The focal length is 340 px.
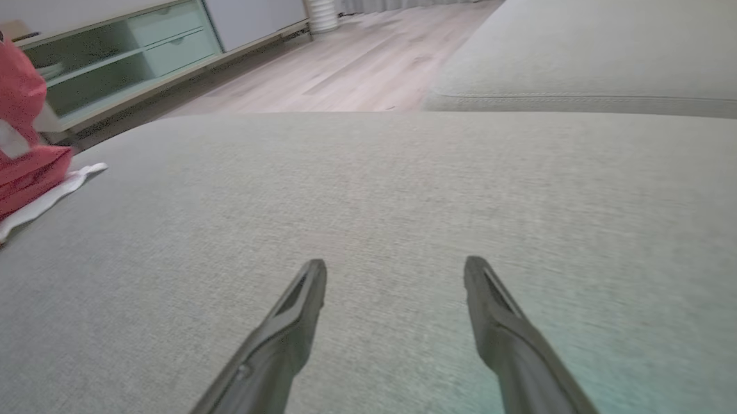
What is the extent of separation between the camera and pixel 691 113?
0.354m

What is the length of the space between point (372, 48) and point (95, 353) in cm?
245.2

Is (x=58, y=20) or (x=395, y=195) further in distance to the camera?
(x=58, y=20)

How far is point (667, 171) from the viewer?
184 mm

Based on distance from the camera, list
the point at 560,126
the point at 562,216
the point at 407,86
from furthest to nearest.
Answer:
1. the point at 407,86
2. the point at 560,126
3. the point at 562,216

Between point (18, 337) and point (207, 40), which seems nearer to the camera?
point (18, 337)

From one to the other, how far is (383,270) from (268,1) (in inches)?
111.48

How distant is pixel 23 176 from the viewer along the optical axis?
0.336 metres

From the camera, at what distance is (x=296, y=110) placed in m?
1.629

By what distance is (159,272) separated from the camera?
203mm

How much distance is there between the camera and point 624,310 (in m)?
0.120

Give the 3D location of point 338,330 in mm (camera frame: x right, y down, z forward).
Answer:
(-13, 52, 142)

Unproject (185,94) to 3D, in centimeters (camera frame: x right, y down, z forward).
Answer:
(-114.2, -70.0, 228.1)

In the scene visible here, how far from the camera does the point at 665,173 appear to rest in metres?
0.182

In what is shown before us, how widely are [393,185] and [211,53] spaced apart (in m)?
2.358

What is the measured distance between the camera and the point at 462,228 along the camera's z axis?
0.175m

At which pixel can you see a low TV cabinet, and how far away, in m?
[174, 40], 1.986 m

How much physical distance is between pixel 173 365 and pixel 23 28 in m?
2.311
